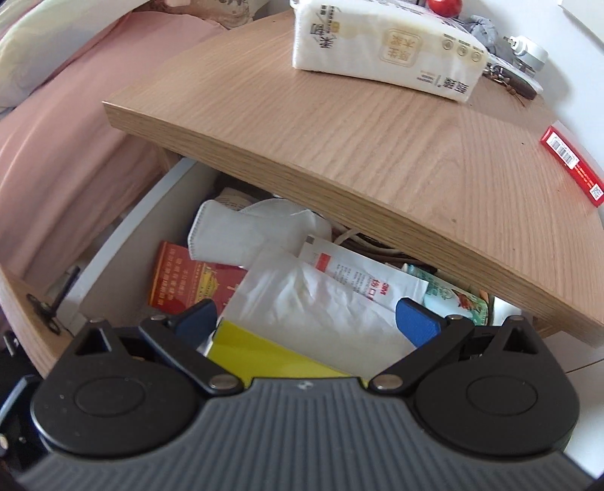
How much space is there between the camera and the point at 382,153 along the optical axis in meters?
0.129

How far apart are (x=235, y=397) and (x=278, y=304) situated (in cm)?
13.9

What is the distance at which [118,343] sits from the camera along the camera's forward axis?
2.41 inches

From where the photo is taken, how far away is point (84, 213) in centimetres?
24.5

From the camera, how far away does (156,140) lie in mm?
147

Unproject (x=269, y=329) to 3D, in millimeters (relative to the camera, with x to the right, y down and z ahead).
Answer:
(-25, 66, 181)

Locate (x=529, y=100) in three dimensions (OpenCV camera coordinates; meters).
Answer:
(0.286, -0.169, 0.243)

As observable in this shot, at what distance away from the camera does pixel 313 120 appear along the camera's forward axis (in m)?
0.138

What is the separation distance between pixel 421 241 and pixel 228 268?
0.141 metres

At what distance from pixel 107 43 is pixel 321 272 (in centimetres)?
38.8

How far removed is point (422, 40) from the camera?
5.36 inches

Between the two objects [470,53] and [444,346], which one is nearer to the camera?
[444,346]

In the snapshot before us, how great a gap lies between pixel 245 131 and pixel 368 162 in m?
0.060

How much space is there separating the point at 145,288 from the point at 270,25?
27.9 cm

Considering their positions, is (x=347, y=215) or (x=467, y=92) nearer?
(x=347, y=215)

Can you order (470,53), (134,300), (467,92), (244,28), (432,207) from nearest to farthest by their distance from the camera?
1. (432,207)
2. (470,53)
3. (467,92)
4. (134,300)
5. (244,28)

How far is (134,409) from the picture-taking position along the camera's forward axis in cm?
4.0

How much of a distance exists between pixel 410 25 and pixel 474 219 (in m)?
0.123

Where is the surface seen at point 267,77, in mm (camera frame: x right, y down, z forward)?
(-25, -99, 160)

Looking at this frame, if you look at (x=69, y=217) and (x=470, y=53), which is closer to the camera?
(x=470, y=53)

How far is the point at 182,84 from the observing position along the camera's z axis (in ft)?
0.499

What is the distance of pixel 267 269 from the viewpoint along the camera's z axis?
0.194 m

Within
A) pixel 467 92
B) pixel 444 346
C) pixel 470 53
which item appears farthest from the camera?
pixel 467 92
